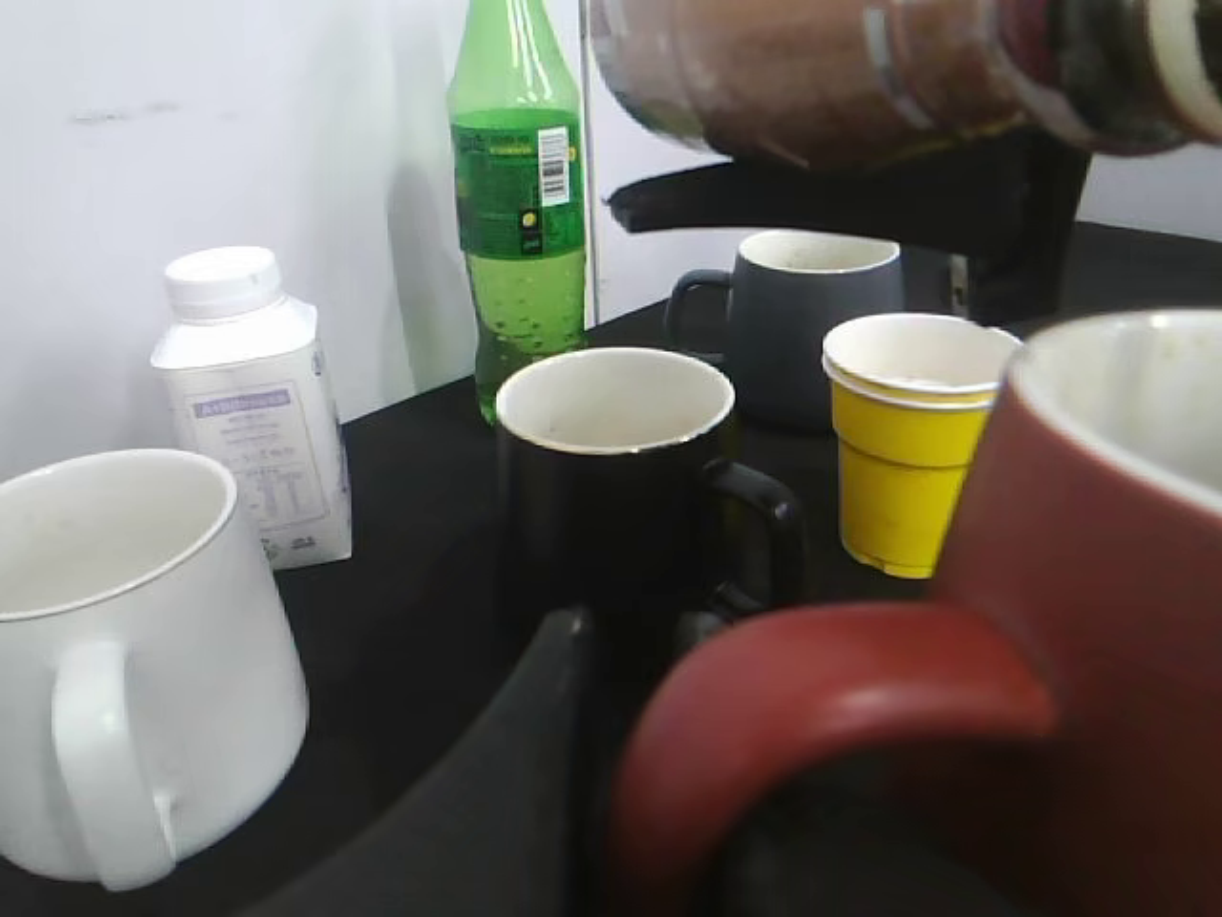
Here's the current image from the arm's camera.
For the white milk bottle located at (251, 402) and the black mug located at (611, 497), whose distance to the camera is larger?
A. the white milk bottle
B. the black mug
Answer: A. the white milk bottle
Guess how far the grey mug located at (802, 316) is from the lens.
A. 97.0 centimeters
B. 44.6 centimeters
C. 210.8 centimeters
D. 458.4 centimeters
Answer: B. 44.6 centimeters
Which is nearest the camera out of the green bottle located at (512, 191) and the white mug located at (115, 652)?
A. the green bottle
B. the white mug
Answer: B. the white mug
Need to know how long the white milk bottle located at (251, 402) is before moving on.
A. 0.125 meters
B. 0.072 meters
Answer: A. 0.125 meters
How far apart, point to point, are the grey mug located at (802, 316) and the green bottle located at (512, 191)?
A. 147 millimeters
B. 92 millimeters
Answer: A. 147 millimeters
